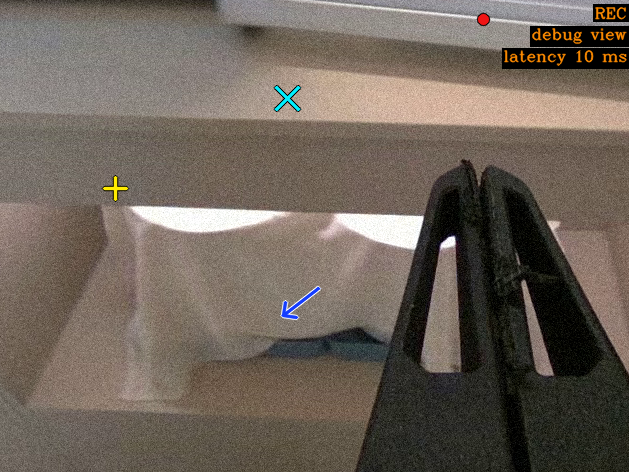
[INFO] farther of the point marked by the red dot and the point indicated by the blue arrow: The point indicated by the blue arrow
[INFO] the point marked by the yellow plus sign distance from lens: 0.518 metres
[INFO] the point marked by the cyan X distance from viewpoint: 0.453 metres
